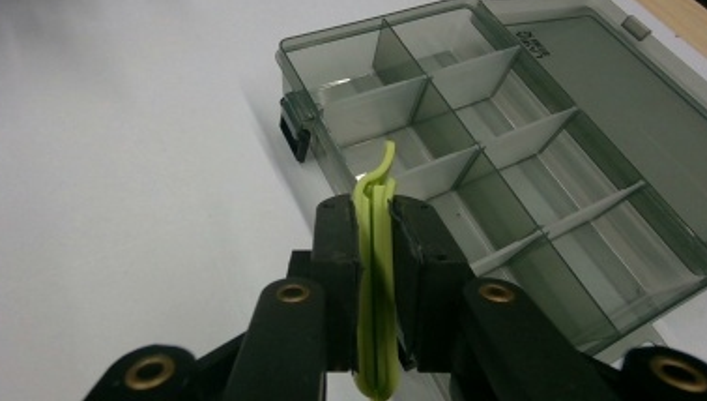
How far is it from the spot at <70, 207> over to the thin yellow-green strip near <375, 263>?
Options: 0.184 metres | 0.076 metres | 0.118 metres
0.184 metres
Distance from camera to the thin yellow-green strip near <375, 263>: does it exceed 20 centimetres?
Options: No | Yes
No
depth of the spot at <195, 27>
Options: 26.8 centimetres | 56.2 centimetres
26.8 centimetres
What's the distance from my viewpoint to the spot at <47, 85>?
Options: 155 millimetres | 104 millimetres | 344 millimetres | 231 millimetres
231 millimetres
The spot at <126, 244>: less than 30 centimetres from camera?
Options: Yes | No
Yes
